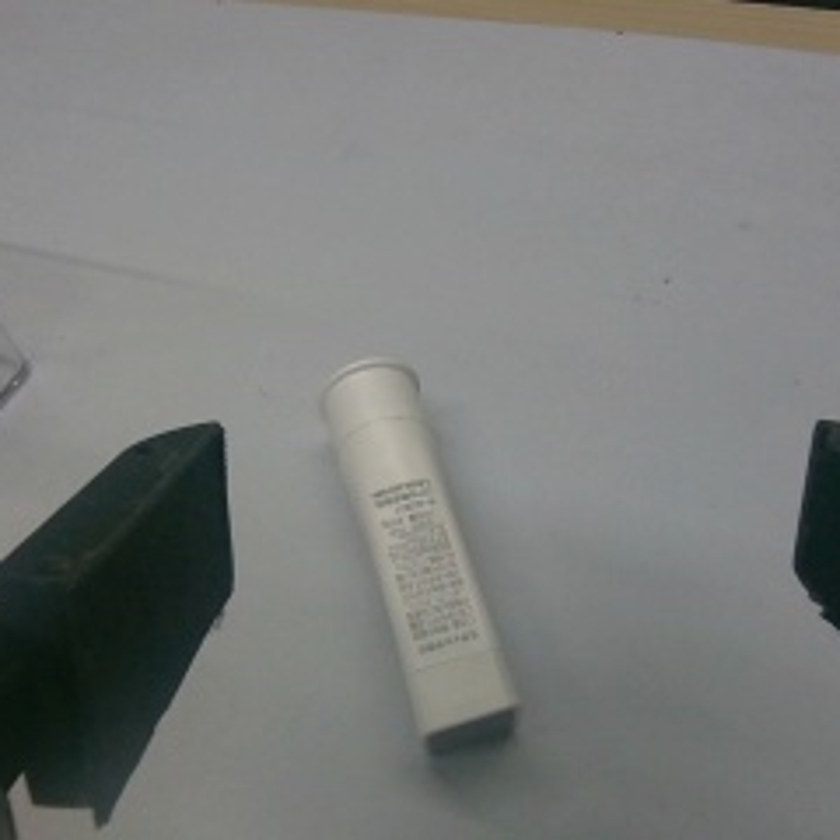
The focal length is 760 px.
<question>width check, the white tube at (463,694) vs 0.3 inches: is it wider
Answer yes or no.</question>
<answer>Yes</answer>
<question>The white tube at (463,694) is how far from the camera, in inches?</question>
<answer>5.6 inches</answer>
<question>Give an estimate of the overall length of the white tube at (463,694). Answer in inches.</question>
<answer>3.5 inches</answer>
